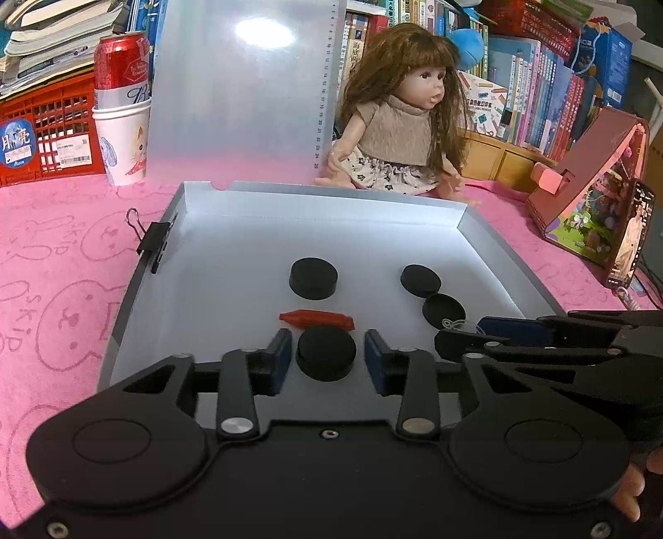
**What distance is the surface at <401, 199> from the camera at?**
~30.4 centimetres

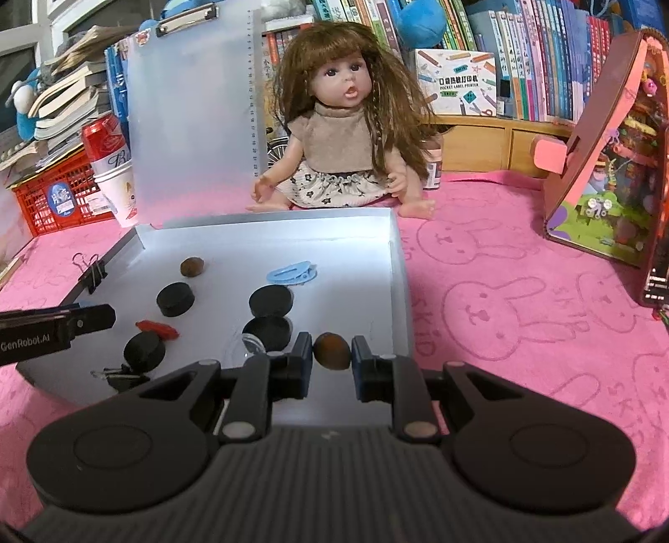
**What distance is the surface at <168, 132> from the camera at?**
~36.4 centimetres

